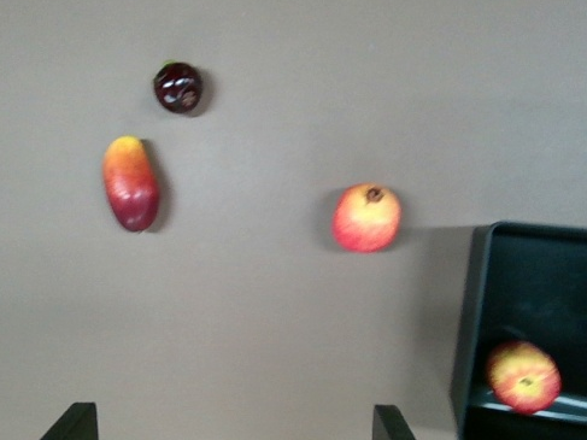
[request] Depth estimate for the apple at column 523, row 377, please. Tell me briefly.
[reply] About 500 millimetres from the camera.
[request] Depth estimate for the point at column 406, row 136, please. Tell me briefly.
[reply] About 570 millimetres from the camera.
[request] Depth estimate for the point at column 259, row 373, please. Tell me briefly.
[reply] About 611 millimetres from the camera.
[request] Depth estimate for the point at column 205, row 41, please. Tell me briefly.
[reply] About 599 millimetres from the camera.
[request] Depth estimate for the point at column 493, row 328, please. Tell me briefly.
[reply] About 565 millimetres from the camera.
[request] Depth estimate for the point at column 527, row 80, please. Tell me briefly.
[reply] About 549 millimetres from the camera.
[request] Give me the range from the camera to the point at column 393, row 275. Answer in a sentence.
[reply] It's 580 millimetres away.
[request] Let me know the depth of the point at column 221, row 382. Tell me briefly.
[reply] Maybe 620 millimetres.
